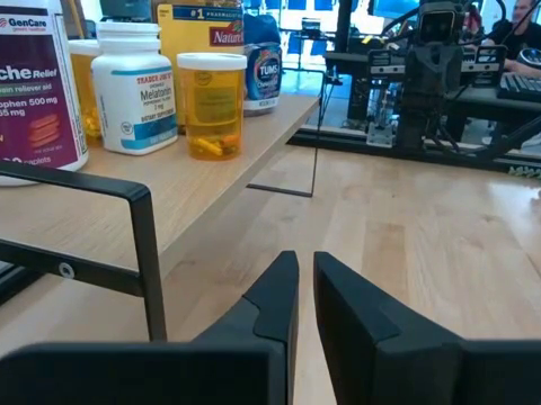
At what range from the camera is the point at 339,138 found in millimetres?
769

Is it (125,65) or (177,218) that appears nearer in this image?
(177,218)

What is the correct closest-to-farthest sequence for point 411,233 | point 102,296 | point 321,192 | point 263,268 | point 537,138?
1. point 102,296
2. point 263,268
3. point 411,233
4. point 321,192
5. point 537,138

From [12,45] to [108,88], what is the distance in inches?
2.48

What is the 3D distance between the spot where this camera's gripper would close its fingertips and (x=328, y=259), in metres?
0.012

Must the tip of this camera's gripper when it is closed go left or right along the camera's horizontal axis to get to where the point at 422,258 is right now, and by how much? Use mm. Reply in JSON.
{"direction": "right", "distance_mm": 160}

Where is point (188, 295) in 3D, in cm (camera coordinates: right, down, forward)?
(-7.5, 8.6, 33.7)

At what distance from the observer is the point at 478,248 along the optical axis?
43.4cm

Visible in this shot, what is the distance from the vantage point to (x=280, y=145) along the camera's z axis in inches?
12.44

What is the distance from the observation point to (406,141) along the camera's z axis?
2.366ft

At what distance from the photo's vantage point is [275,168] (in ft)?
2.094

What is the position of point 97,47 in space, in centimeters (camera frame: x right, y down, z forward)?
(-11.2, -10.0, 23.7)

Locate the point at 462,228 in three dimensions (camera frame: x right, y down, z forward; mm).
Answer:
(253, 35, 475)

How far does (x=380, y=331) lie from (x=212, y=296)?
0.960ft

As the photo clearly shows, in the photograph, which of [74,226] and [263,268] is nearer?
[74,226]

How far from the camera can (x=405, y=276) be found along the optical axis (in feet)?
1.243

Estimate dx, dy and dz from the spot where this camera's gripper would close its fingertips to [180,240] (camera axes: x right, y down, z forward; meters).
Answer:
(-0.051, -0.003, 0.053)

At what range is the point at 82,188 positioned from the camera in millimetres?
128

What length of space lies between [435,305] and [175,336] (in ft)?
0.777

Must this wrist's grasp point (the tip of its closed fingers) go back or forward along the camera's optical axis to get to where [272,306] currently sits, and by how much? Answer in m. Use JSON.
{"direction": "back", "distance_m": 0.038}

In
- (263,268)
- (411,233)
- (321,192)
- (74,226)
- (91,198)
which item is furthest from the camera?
(321,192)

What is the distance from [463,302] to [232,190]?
26.6 centimetres

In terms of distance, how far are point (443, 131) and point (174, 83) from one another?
622 mm

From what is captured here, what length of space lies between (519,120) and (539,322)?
2.781ft

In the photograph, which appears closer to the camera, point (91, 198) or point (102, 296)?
point (91, 198)

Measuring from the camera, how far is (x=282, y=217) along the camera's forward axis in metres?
0.483

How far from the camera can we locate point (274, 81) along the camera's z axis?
1.219 ft
